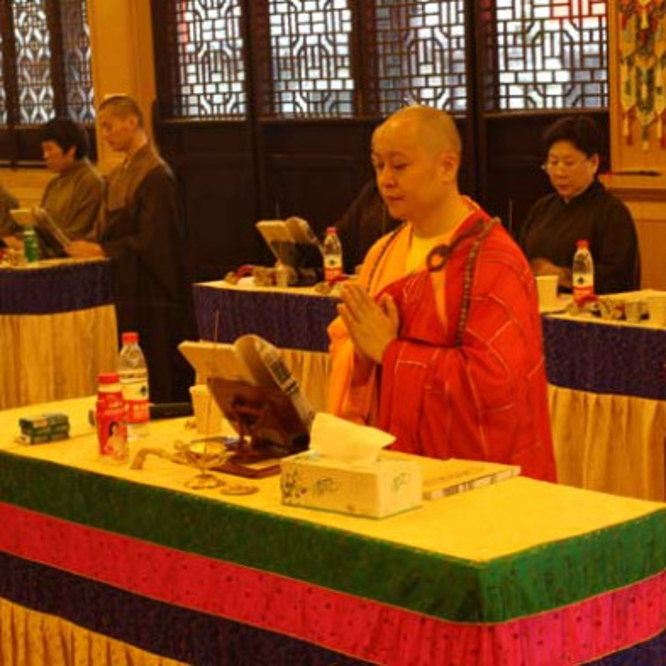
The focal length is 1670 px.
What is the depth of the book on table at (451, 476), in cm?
297.7
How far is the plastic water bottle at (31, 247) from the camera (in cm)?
708.2
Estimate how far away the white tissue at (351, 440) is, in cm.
283.8
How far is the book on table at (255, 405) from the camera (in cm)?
325.2
